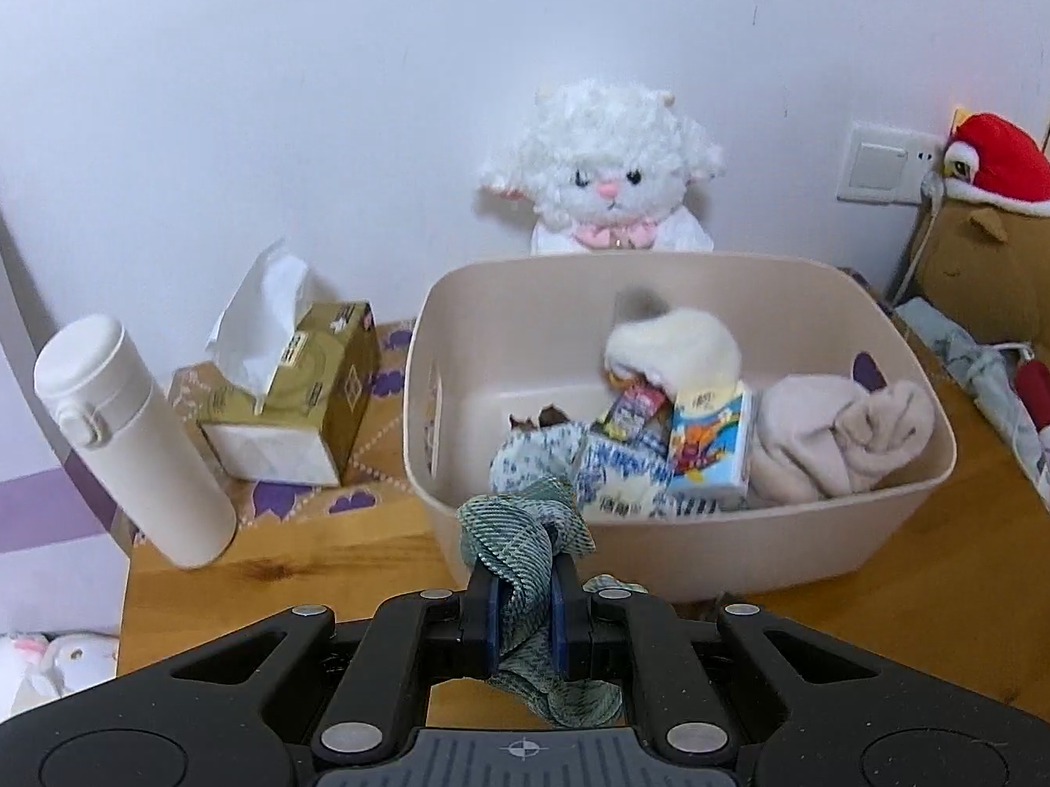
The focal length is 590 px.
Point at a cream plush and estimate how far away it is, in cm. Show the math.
Position in the image: (676, 346)
Endpoints: (604, 364), (738, 345)
Size in pixels = √((738 − 604)² + (364 − 345)²) = 135 px
Actual size ≈ 9.4 cm
Depth = focal length × actual size ÷ size in pixels = 590 × 9.4 ÷ 135 = 41.1 cm
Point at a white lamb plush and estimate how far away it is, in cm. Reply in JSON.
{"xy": [606, 165], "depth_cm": 35.3}
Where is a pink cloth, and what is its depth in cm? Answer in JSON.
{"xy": [841, 431], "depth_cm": 30.0}
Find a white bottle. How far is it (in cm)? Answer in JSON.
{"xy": [126, 440], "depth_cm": 26.2}
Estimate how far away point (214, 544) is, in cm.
35.3
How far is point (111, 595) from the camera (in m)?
0.514
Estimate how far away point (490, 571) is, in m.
0.125
